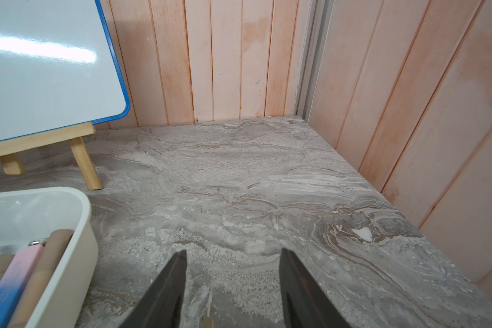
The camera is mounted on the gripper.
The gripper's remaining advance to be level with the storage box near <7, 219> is 9.2 cm.
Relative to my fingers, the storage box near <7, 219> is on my left.
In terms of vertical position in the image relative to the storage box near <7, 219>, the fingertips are further down.
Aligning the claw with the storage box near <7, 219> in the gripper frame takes 24.2 cm left and 6.7 cm down.
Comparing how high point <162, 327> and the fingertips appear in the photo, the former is lower.
